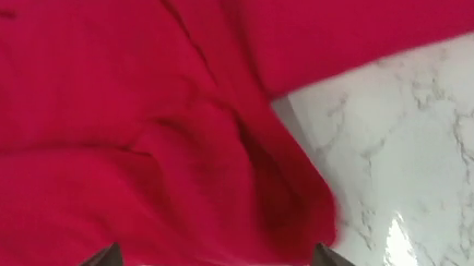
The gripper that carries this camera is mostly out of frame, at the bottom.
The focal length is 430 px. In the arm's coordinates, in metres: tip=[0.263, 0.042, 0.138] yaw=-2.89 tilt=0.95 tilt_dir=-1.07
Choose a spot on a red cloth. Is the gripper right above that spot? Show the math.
Red cloth: pixel (321, 4)
Going straight down, the gripper lands at: (275, 239)
Gap right in the picture: about 0.030 m
Gap up in the picture: about 0.129 m
Picture right, in the arm's axes = (cos(yaw), sin(yaw)) = (cos(-2.89), sin(-2.89)) = (-0.969, -0.249)
Picture up, in the arm's axes = (-sin(yaw), cos(yaw)) = (0.249, -0.969)
Move = gap right * picture right + gap up * picture up = 0.030 * (-0.969, -0.249) + 0.129 * (0.249, -0.969) = (0.003, -0.132) m
Goal = tip + move = (0.263, 0.042) + (0.003, -0.132) = (0.266, -0.090) m
Length of the move = sqrt(0.003^2 + (-0.132)^2) = 0.132 m
Lined up (within 0.02 m)? 0.132 >= 0.02, so no
